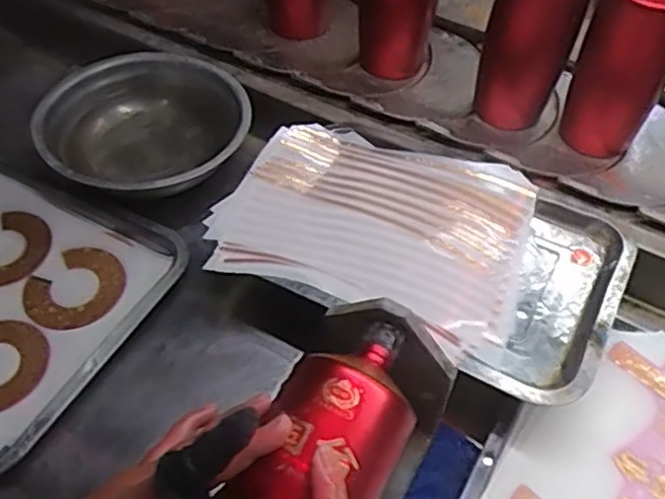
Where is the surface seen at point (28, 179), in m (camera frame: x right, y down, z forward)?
(-0.307, -0.071, 0.670)

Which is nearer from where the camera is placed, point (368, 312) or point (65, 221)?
point (368, 312)

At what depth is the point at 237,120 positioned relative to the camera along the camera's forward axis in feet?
2.251

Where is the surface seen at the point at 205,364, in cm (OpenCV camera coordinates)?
(-10.7, 9.7, 55.8)

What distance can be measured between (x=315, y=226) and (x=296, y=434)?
25.5cm

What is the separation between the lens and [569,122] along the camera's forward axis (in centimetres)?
67.4

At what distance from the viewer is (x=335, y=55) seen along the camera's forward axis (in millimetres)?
796

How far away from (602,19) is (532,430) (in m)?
0.380

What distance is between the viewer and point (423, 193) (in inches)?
23.59

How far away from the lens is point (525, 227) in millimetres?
575

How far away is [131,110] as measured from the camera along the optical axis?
2.439 ft

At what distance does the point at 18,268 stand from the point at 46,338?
0.089m

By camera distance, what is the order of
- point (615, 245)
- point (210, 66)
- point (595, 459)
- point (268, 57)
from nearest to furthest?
point (595, 459), point (615, 245), point (210, 66), point (268, 57)

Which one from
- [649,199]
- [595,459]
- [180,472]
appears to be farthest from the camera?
[649,199]

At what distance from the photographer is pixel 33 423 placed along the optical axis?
19.52 inches

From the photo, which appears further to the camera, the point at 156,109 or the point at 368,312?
the point at 156,109

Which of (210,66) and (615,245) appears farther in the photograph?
(210,66)

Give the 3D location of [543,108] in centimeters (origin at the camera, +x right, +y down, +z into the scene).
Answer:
(22.0, -14.7, 68.9)

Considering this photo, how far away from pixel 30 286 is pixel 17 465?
7.04 inches

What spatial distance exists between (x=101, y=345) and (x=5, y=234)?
185 mm

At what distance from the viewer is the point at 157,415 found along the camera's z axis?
1.722 feet

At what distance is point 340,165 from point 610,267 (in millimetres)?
251

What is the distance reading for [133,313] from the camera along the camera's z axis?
56.3 cm
